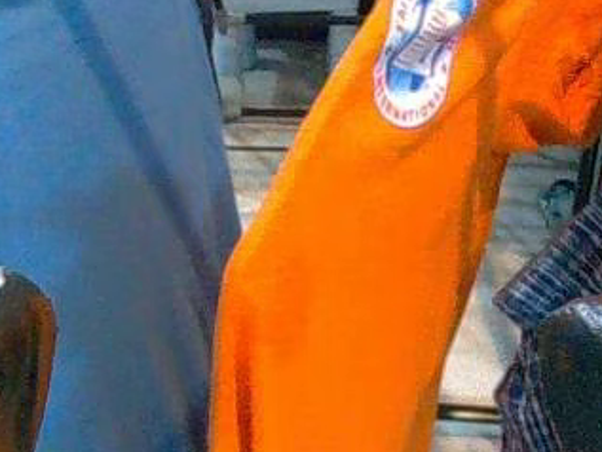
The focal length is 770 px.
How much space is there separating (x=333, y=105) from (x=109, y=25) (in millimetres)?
130

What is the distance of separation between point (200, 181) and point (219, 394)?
17.3 cm

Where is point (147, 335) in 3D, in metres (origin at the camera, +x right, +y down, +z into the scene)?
(-0.088, 0.063, 0.433)

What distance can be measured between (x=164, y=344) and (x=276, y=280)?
16.7cm

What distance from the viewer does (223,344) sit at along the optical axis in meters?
0.297

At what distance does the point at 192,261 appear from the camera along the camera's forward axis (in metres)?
0.457

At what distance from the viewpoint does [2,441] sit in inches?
3.09

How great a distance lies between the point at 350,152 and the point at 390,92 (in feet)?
0.108

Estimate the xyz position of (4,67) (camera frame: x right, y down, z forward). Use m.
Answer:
(-0.133, -0.071, 0.342)

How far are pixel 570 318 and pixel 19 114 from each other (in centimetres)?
30.8

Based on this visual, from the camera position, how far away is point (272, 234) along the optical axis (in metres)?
0.292

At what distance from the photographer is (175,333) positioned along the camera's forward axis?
1.486ft

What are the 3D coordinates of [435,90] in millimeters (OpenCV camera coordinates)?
(59, -60, 358)

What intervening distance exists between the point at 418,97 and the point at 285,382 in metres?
0.138

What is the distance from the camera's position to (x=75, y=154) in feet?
1.220

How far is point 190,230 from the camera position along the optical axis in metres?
0.449

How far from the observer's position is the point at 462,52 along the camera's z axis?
14.44 inches

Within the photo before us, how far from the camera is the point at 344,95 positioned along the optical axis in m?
0.312
